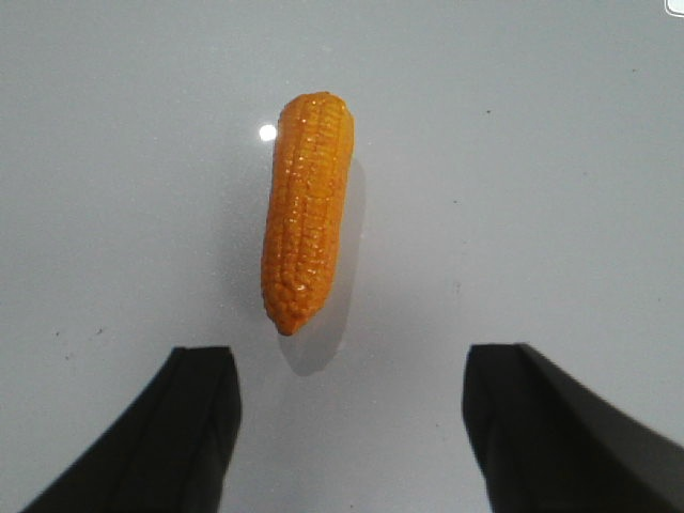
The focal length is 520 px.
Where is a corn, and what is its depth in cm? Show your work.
Pixel: (314, 141)
Endpoints: (286, 335), (321, 92)
Size in pixels = √((321 − 286)² + (335 − 92)²) = 246 px
Actual size ≈ 13.4 cm
Distance from the camera = focal length × actual size / size in pixels = 520 × 13.4 / 246 = 28.3 cm
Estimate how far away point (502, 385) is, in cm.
9.4
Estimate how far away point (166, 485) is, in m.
0.072
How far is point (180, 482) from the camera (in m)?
0.073
